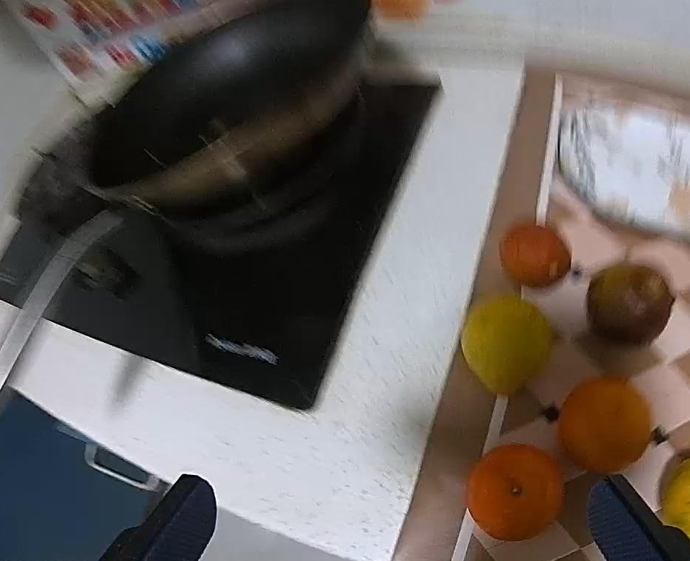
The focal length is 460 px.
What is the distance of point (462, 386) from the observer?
315 millimetres

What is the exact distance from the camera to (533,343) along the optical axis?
0.276 meters

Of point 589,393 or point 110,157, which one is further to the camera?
point 110,157

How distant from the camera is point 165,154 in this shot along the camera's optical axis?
1.545ft

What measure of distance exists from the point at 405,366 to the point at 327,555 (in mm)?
891

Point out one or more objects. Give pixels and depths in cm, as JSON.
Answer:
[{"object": "black induction hob", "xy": [279, 257], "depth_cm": 42.5}, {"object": "black wok", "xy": [241, 93], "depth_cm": 48.8}]

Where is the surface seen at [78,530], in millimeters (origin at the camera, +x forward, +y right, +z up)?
(862, -688, -578)

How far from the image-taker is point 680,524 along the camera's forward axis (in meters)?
0.189

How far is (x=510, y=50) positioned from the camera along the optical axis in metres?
0.479

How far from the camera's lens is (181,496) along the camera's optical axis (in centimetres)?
9.3

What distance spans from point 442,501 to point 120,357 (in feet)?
1.151

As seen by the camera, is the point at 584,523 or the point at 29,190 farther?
the point at 29,190

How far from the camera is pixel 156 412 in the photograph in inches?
15.20

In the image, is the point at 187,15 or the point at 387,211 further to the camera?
the point at 187,15

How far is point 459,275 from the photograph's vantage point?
0.365 m

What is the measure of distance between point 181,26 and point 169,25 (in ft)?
0.080

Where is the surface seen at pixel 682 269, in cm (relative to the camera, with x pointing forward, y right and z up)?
(30.8, 28.2, 1.9)

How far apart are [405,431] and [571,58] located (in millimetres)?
462
